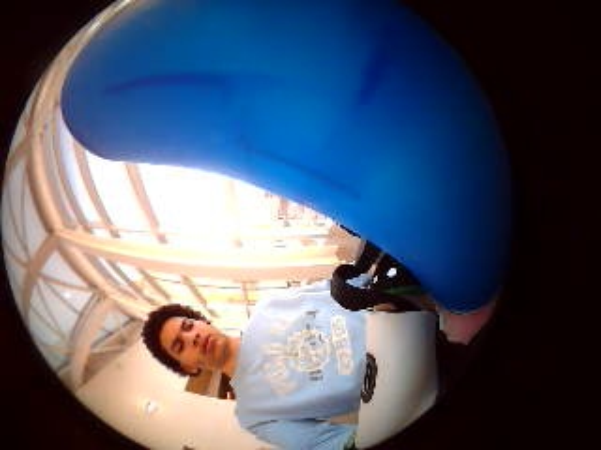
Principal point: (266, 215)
Estimate how far from the lens the point at (248, 257) is. (Unit: m) Number only.
Answer: 1.3
Estimate how far from the lens the point at (256, 274) is. (Unit: m) Number only.
Answer: 1.3
Estimate how far from the lens the point at (190, 317) is. (Unit: m) Number only.
Answer: 0.4
Estimate how far from the lens the point at (303, 269) is. (Unit: m) Number only.
Answer: 1.3
Estimate how far from the lens the point at (222, 274) is. (Unit: m) Number only.
Answer: 1.3
Estimate how far from the lens the point at (246, 261) is. (Unit: m) Number only.
Answer: 1.3
